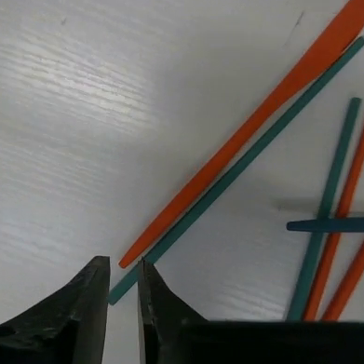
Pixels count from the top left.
- range to the teal chopstick located at 233,171 from gripper tips: 8.5 centimetres
